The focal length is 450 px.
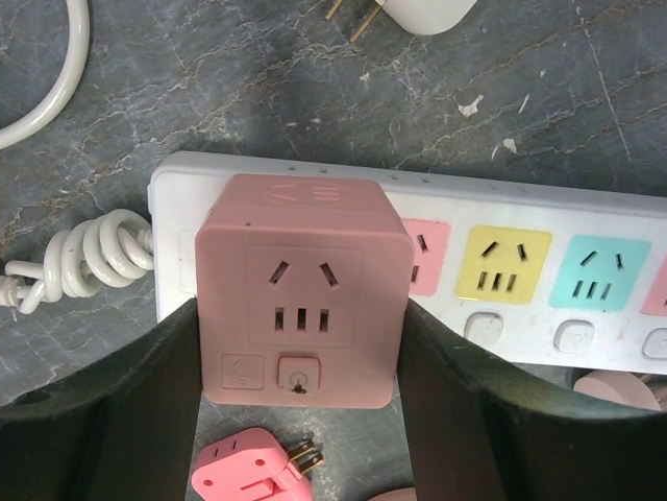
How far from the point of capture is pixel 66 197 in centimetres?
20.0

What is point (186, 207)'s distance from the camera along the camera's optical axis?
174 millimetres

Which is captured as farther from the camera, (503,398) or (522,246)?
(522,246)

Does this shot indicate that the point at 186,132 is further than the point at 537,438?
Yes

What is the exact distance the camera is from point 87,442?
0.062 meters

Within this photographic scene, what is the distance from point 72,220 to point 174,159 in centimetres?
7.0

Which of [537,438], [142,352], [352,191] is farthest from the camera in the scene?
[352,191]

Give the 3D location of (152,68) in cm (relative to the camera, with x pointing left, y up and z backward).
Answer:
(7.4, 7.4, -18.0)

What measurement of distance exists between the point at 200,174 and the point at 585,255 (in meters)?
0.158

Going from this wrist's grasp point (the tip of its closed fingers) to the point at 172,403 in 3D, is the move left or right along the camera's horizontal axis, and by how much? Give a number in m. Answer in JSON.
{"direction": "left", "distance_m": 0.026}

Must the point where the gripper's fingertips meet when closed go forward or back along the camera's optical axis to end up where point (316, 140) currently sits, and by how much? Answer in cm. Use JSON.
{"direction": "forward", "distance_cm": 4.7}

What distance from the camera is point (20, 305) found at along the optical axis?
0.662ft

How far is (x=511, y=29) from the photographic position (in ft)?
0.596

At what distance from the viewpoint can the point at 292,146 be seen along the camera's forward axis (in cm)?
19.6

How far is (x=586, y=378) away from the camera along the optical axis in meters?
0.238

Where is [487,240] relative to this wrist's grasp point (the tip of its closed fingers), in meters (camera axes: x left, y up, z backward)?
(-0.072, 0.023, -0.037)

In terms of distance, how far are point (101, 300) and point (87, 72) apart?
0.109 m

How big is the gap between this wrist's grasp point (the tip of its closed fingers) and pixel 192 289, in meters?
0.062

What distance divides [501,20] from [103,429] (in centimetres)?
19.2

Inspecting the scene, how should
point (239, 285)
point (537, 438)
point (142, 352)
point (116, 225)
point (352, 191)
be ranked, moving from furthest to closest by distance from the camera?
point (116, 225)
point (352, 191)
point (239, 285)
point (142, 352)
point (537, 438)

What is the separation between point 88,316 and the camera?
22.6 centimetres

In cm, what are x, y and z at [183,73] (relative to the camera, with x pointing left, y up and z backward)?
(6.2, 7.3, -18.1)

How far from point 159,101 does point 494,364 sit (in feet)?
0.538

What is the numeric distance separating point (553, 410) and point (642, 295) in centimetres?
17.1

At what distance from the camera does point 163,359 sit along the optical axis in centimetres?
9.5

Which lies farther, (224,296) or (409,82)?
(409,82)

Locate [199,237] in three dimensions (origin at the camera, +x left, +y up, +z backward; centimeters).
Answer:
(3.5, 0.3, -11.6)
